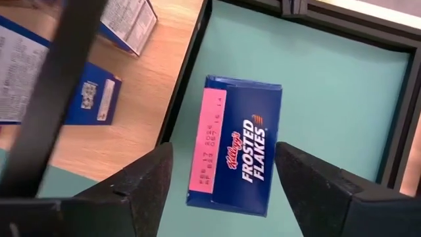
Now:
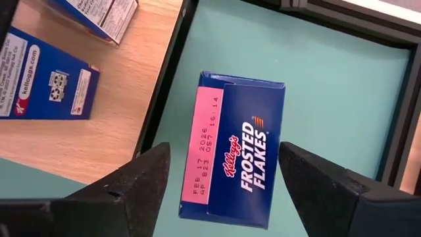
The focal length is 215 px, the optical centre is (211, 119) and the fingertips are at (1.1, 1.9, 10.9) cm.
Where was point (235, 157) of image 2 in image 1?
[236, 151]
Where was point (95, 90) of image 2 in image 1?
[117, 98]
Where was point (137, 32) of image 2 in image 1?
[156, 45]
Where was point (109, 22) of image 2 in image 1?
[133, 36]
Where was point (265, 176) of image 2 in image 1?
[264, 169]
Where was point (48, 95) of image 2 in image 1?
[80, 103]
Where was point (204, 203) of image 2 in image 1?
[209, 192]
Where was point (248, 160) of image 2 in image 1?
[248, 154]
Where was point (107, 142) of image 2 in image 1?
[126, 146]
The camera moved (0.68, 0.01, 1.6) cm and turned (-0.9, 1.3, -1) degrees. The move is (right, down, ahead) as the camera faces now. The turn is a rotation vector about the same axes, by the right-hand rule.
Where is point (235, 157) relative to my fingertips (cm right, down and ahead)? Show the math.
Match in image 1: (236, 151)
Lens distortion: small
Without the rotation = (236, 151) rotated by (0.9, -1.3, 1) degrees = (230, 148)
Shift in y = 148 - 157 = -9 px, too small to triangulate
Depth by eye ≈ 10.8 cm
Right of the camera = (x - centre x) · depth / focal length = (235 - 211) · 10.8 / 215 = 1.2 cm
Down from the camera = (y - centre y) · depth / focal length = (157 - 119) · 10.8 / 215 = 1.9 cm
From the fingertips = (right, down, depth) - fingertips = (1.2, 1.9, 10.8) - (1.1, 1.9, 10.9) = (0.1, 0.0, -0.1) cm
Would closing now pinch that exact spot? yes
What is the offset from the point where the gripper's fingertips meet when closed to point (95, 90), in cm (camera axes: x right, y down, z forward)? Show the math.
Match in image 1: (117, 98)
Lens distortion: small
Without the rotation = (117, 98) rotated by (0.9, -1.3, 1) degrees = (111, 93)
Shift in x = 111 - 95 = 16 px
Pixels from centre = 111 - 211 = -100 px
Depth = (focal length · move right - pixels from centre · move ahead) / shift = (215 · 0.68 - (-100) · 1.6) / 16 = (146.2 - (-160)) / 16 = 306.2 / 16 = 19.1 cm
Right of the camera = (x - centre x) · depth / focal length = (95 - 211) · 19.1 / 215 = -10.3 cm
Down from the camera = (y - centre y) · depth / focal length = (90 - 119) · 19.1 / 215 = -2.6 cm
From the fingertips = (right, down, depth) - fingertips = (-10.3, -2.6, 19.1) - (1.1, 1.9, 10.9) = (-11.4, -4.5, 8.2) cm
Would closing now pinch that exact spot? no
